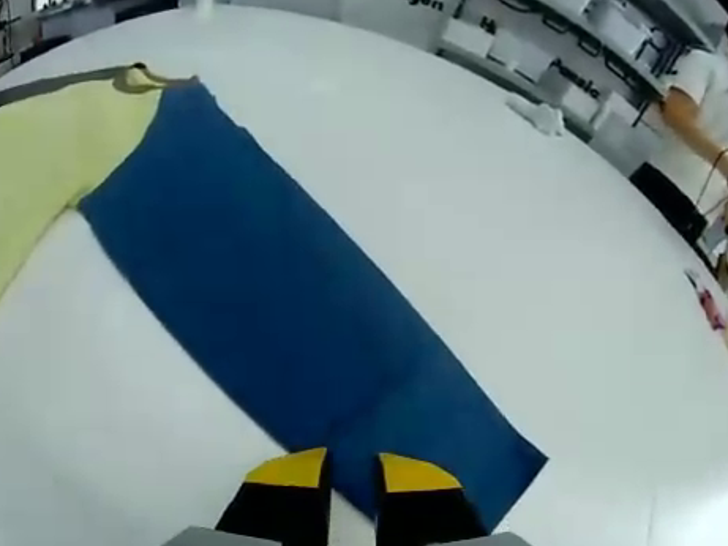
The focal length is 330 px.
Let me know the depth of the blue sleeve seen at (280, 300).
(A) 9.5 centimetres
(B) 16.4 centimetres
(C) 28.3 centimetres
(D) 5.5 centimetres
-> (B)
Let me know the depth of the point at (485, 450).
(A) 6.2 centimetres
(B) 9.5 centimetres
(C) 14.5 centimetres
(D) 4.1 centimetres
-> (C)
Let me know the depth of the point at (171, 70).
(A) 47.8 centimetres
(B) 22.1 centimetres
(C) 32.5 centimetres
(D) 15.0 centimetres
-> (C)
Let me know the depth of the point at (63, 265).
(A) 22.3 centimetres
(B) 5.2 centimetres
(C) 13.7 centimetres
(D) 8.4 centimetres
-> (C)
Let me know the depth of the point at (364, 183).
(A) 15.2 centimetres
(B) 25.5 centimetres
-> (B)
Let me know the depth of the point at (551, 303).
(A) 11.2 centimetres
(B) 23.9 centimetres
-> (B)
